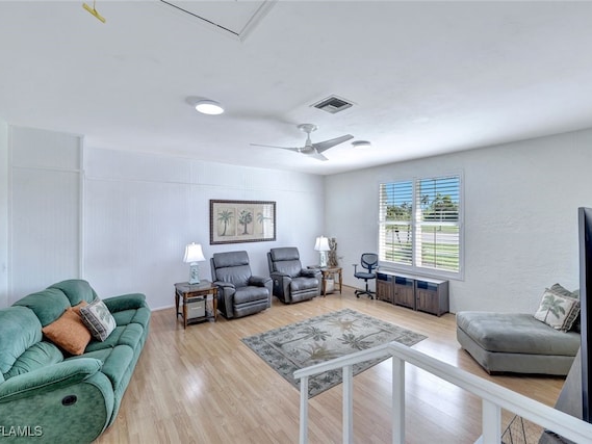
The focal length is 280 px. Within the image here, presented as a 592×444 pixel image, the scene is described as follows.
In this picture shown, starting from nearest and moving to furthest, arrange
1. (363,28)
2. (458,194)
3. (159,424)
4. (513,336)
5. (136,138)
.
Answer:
(363,28) < (159,424) < (513,336) < (136,138) < (458,194)

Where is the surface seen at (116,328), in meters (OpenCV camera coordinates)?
(-1.98, 1.17, 3.13)

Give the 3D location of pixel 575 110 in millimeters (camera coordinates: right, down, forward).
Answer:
(2833, -1126, 2730)

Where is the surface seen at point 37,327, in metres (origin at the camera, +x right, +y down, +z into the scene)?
(-2.21, 0.90, 2.45)

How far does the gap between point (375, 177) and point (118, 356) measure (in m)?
5.17

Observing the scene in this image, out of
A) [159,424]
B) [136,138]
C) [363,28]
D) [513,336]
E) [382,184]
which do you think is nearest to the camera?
[363,28]

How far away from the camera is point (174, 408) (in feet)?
7.87

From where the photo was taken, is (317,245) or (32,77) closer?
(32,77)

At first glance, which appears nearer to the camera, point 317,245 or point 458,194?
point 458,194

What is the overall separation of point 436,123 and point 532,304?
9.41 feet

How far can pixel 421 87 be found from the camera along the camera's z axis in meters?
2.29

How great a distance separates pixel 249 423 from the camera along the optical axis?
7.24ft

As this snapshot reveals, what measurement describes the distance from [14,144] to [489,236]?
21.0 feet

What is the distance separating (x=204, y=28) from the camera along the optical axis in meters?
1.61

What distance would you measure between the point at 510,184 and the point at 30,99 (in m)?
5.73

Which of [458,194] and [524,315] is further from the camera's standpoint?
[458,194]

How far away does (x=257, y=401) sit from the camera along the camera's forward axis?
8.07ft

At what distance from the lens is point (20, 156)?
3.40 meters

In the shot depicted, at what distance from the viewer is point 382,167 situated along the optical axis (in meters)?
5.72

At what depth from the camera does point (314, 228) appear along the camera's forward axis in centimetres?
702

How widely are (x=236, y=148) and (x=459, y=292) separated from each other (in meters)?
4.28

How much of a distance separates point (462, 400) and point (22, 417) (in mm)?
3285

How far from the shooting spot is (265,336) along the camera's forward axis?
3.80 meters
